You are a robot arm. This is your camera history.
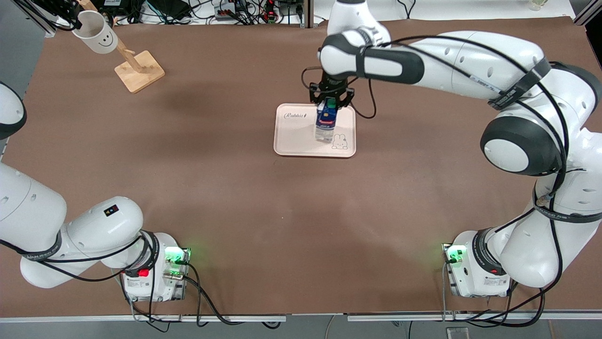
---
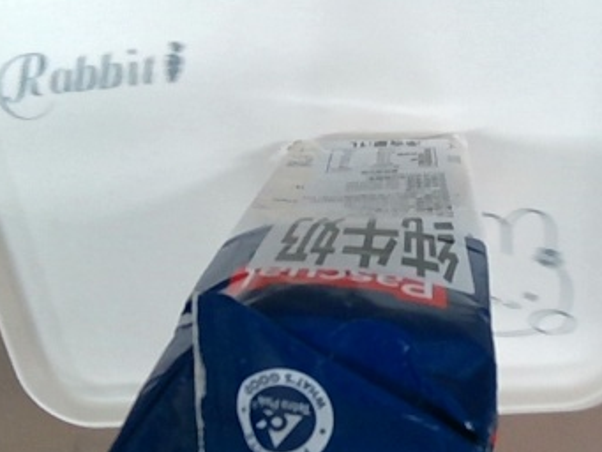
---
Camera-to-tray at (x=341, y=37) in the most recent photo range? Approximately 0.271m
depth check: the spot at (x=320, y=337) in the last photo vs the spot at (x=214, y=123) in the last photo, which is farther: The spot at (x=214, y=123) in the last photo
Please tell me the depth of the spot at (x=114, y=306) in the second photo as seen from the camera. Approximately 0.336m
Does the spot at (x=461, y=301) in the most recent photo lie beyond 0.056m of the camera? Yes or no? Yes
